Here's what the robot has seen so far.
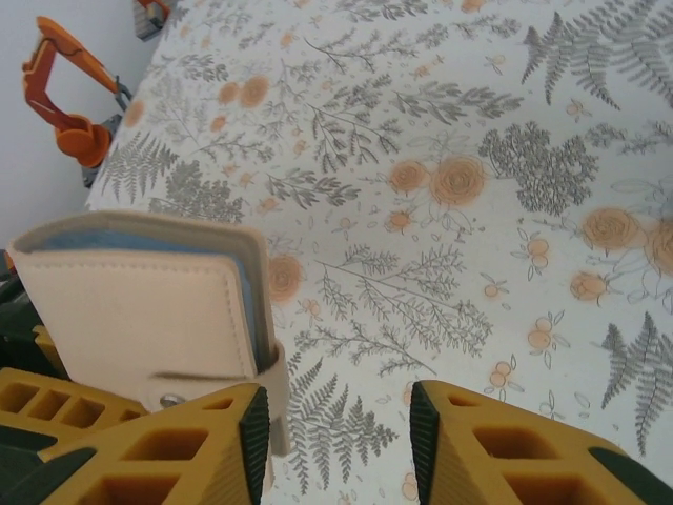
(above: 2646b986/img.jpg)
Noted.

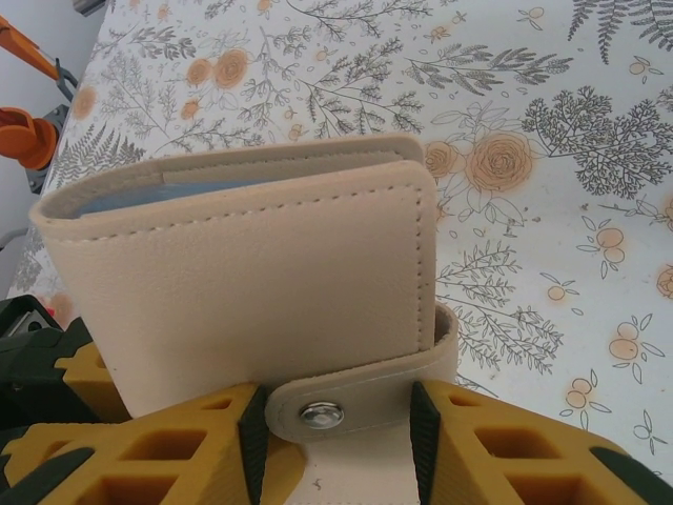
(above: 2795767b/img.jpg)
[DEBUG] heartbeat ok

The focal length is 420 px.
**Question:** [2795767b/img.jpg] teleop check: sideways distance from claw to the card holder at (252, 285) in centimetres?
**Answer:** left by 1.6 centimeters

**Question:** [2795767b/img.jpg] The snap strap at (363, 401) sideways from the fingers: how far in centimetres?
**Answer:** right by 0.5 centimeters

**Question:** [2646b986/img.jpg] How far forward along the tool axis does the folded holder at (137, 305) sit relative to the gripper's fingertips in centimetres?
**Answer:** 3.0 centimeters

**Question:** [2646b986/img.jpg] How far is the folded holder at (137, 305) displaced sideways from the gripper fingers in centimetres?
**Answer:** left by 5.8 centimeters

